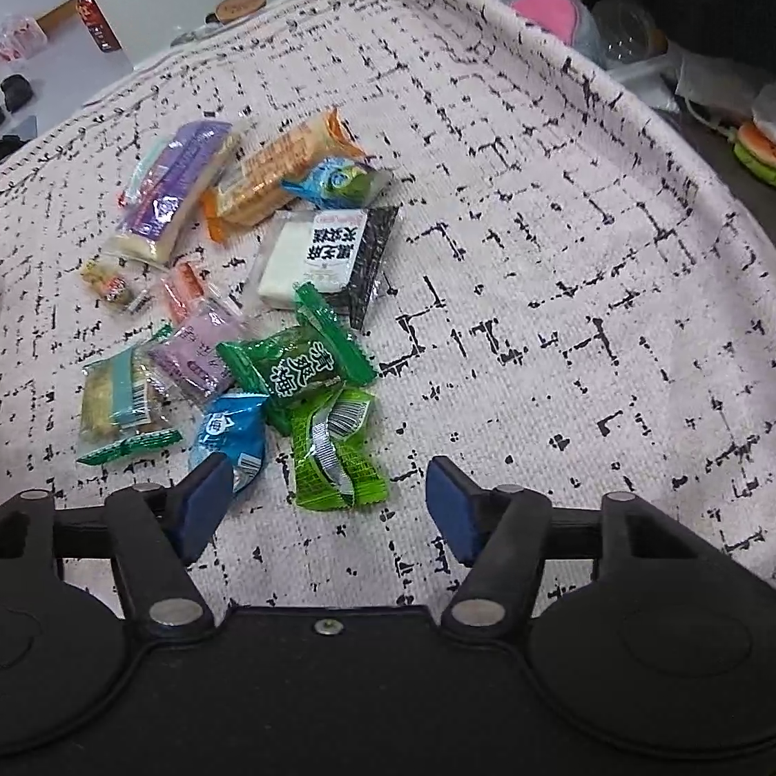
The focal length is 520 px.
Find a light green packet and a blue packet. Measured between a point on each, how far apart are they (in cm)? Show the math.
Light green packet: pixel (335, 450), depth ≈ 20.5 cm
Blue packet: pixel (226, 429), depth ≈ 22.0 cm
Difference across the image ≈ 4.8 cm
Depth difference = 22.0 − 20.5 = 1.5 cm
Total distance = √(difference across the image² + depth difference²) = √(4.8² + 1.5²) = 5.0 cm
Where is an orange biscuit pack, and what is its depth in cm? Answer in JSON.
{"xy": [279, 169], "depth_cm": 28.8}
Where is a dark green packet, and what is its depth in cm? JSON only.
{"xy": [293, 366], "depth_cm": 22.4}
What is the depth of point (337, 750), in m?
0.037
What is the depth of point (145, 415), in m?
0.240
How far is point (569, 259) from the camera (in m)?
0.233
